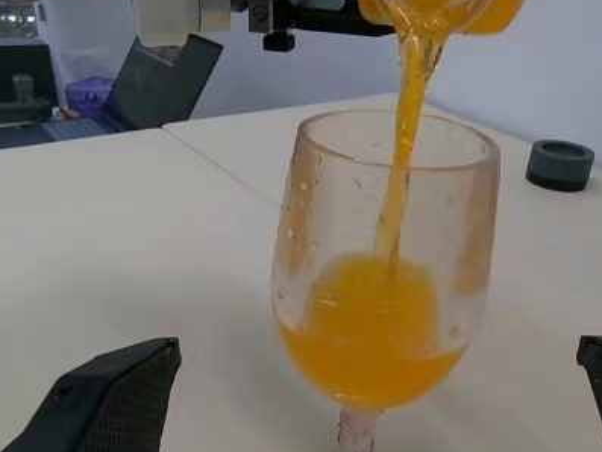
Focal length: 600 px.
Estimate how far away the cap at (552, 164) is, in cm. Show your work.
Real span ≈ 6.0 cm
Edge pixels: (530, 160), (590, 172)
Span in pixels = √((590 - 530)² + (172 - 160)²) = 61 px
Depth = focal length · real span / span in pixels = 600 · 6.0 / 61 = 59.0 cm
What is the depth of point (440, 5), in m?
0.19
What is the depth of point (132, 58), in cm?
115.4
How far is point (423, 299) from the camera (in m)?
0.18
